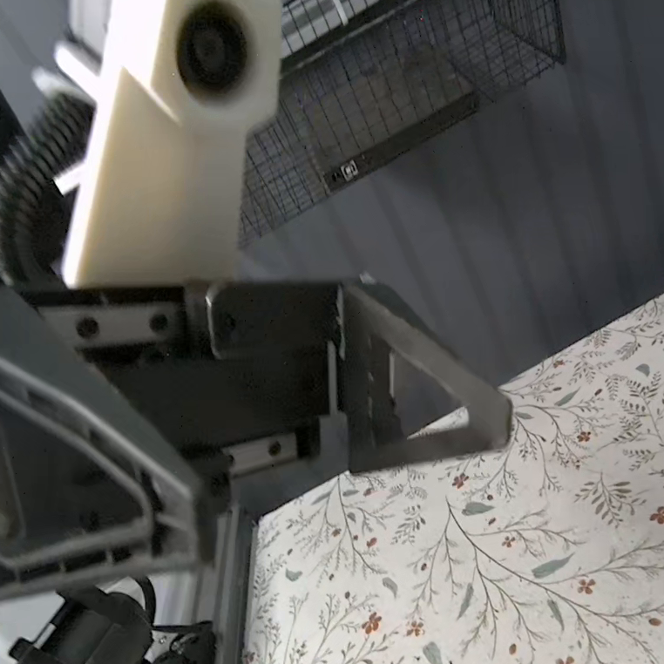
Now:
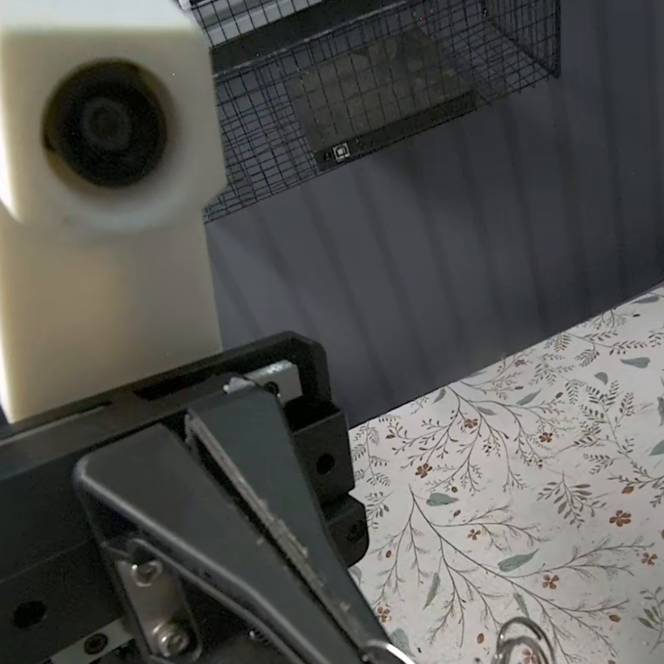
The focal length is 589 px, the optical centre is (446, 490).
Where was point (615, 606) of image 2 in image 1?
[656, 609]
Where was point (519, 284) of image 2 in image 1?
[556, 284]
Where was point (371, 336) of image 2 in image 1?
hidden
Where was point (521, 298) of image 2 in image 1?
[559, 298]
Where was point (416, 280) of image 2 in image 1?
[448, 291]
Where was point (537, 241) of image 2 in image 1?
[570, 238]
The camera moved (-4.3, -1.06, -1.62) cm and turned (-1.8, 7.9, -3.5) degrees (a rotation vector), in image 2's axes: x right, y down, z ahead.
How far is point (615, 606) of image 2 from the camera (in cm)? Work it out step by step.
Same point in image 1: (656, 609)
Lens distortion: small, but non-square pixels can throw off triangulation
Depth by eye ≈ 42.7 cm
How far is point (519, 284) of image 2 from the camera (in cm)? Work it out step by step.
Same point in image 1: (556, 284)
Lens distortion: small, but non-square pixels can throw off triangulation
Depth by eye ≈ 73.9 cm
